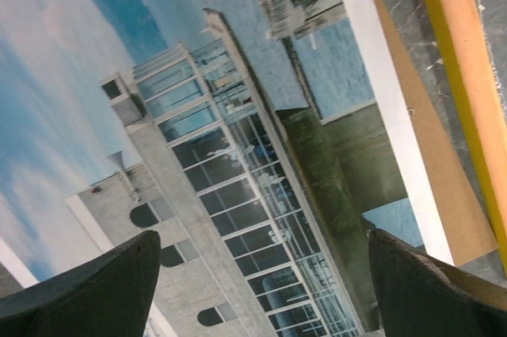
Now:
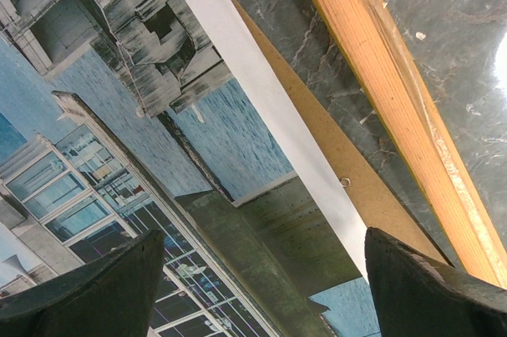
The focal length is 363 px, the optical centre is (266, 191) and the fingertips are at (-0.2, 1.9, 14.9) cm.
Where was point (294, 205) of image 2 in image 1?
[369, 127]
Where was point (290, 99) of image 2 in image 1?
[385, 39]
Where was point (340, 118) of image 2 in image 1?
[414, 62]
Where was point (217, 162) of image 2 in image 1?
[318, 84]
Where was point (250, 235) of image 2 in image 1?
[327, 151]
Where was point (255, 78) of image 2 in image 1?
[363, 20]
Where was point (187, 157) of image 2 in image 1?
[295, 76]
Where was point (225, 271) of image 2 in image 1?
[299, 183]
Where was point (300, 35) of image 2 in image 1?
out of view
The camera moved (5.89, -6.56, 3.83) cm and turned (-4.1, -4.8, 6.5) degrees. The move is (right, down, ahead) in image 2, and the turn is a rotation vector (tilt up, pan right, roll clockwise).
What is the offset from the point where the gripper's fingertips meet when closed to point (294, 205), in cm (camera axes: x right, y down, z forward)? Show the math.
Match in image 1: (369, 127)
Lens distortion: small
With the camera's turn undone = (369, 127) rotated by (4.1, 4.8, -6.5) degrees = (395, 84)
Shift in y = 84 - 205 = -121 px
Pixels from centre = 84 - 191 = -107 px
Depth = (focal length * move down - pixels from centre * move ahead) / shift = (363 * (-6.56) - (-107) * 3.83) / (-121) = (-2381.28 - (-409.81)) / (-121) = -1971.47 / (-121) = 16.3 cm
Right of the camera = (x - centre x) * depth / focal length = (294 - 266) * 16.3 / 363 = 1.3 cm
Down from the camera = (y - centre y) * depth / focal length = (205 - 191) * 16.3 / 363 = 0.6 cm
From the fingertips = (right, down, depth) - fingertips = (1.3, 0.6, 16.3) - (-0.2, 1.9, 14.9) = (1.5, -1.3, 1.4) cm
Would closing now pinch that exact spot? no
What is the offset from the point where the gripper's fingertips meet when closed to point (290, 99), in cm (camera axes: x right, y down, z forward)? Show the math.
Match in image 1: (385, 39)
Lens distortion: small
With the camera's turn undone = (385, 39) rotated by (4.1, 4.8, -6.5) degrees = (404, -13)
Shift in x = 404 - 290 = 114 px
Pixels from centre = 404 - 266 = 138 px
Depth = (focal length * move right - pixels from centre * move ahead) / shift = (363 * 5.89 - 138 * 3.83) / 114 = (2138.07 - 528.54) / 114 = 1609.53 / 114 = 14.1 cm
Right of the camera = (x - centre x) * depth / focal length = (290 - 266) * 14.1 / 363 = 0.9 cm
Down from the camera = (y - centre y) * depth / focal length = (99 - 191) * 14.1 / 363 = -3.6 cm
From the fingertips = (right, down, depth) - fingertips = (0.9, -3.6, 14.1) - (-0.2, 1.9, 14.9) = (1.1, -5.5, -0.8) cm
Would closing now pinch that exact spot? no
